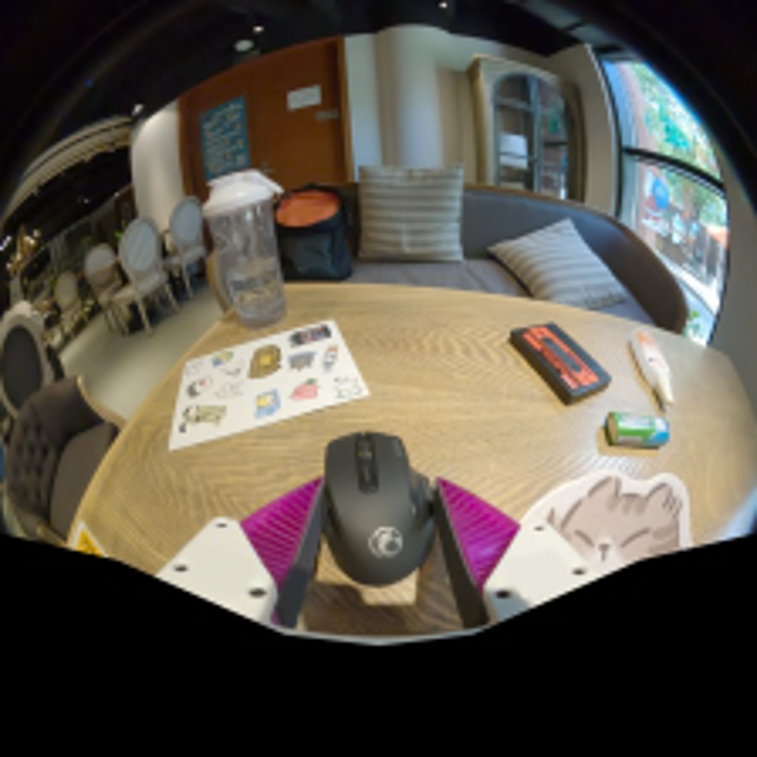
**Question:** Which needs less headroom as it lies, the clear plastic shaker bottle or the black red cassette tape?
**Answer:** black red cassette tape

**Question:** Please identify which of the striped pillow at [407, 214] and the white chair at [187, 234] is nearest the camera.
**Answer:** striped pillow

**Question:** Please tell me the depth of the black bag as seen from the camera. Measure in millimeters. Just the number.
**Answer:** 1001

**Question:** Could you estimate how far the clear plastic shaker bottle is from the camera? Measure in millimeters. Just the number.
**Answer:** 279

